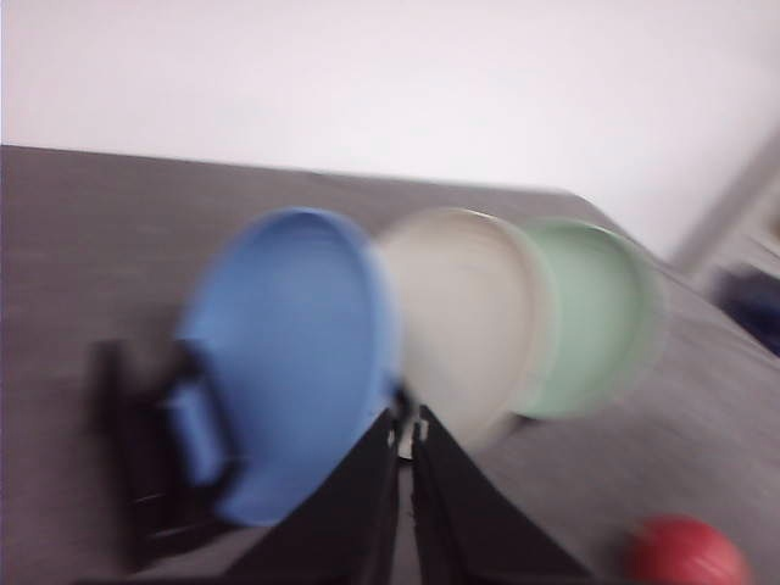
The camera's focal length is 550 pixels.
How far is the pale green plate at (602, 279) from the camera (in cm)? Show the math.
Real size ≈ 18.0 cm
Opposite edges: (584, 411), (593, 226)
Size in pixels = sqrt((593 - 584)^2 + (411 - 226)^2) = 185 px
Distance = focal length * real size / size in pixels = 550 * 18.0 / 185 = 53.5 cm
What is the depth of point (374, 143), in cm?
83.5
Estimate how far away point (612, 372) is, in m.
0.506
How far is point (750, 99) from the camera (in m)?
1.228
